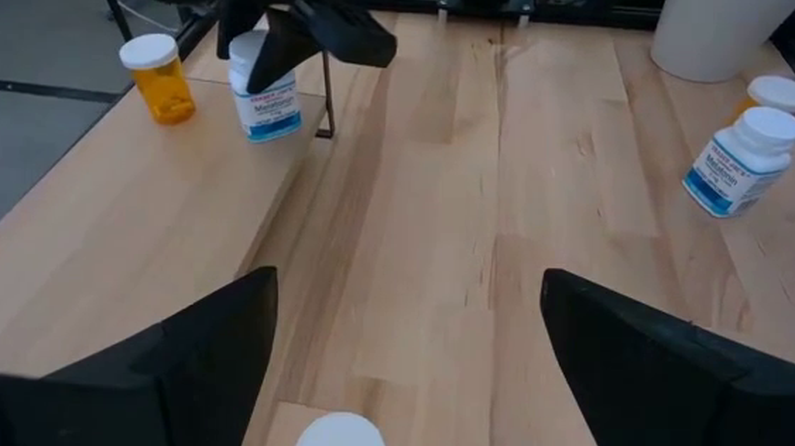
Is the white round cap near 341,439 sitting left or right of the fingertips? left
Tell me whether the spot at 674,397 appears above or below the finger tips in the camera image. below
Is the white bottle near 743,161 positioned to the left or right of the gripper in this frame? right
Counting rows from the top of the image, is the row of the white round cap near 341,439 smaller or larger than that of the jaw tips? larger
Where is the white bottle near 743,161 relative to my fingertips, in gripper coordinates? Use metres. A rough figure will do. 0.27 right, 0.03 down and 0.25 forward
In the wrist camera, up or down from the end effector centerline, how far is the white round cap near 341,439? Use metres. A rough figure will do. 0.12 down
